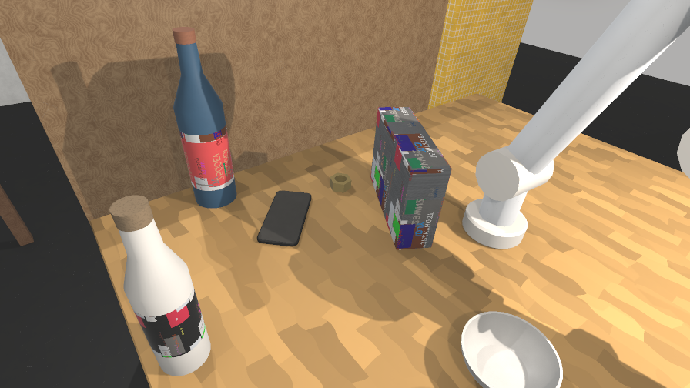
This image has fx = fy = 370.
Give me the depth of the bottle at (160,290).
35.1 centimeters
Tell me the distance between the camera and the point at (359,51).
107.5 centimeters
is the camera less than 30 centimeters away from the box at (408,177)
no
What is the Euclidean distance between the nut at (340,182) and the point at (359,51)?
52.6 centimeters
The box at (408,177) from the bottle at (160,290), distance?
34.3 centimeters
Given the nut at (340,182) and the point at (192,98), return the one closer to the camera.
the point at (192,98)
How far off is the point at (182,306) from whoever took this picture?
37.7 centimeters
